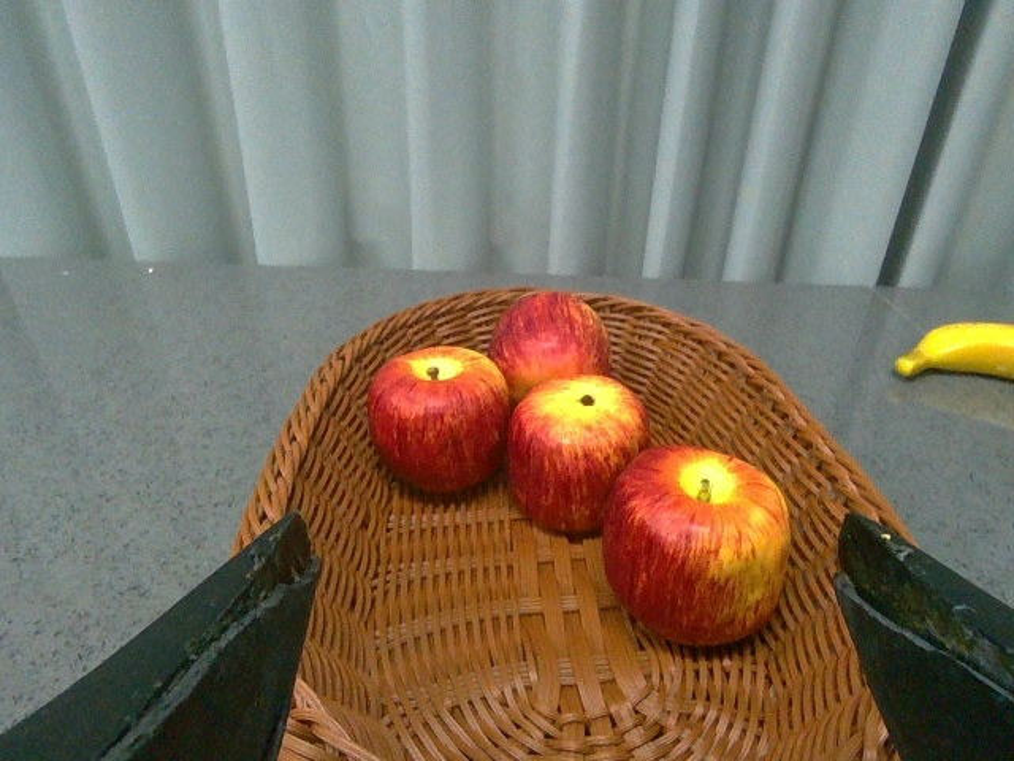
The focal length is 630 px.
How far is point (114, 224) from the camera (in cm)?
68.2
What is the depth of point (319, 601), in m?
0.230
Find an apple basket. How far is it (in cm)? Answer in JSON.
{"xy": [469, 634], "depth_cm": 24.9}
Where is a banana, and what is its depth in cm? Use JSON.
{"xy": [959, 347], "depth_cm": 46.1}
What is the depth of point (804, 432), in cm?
28.3
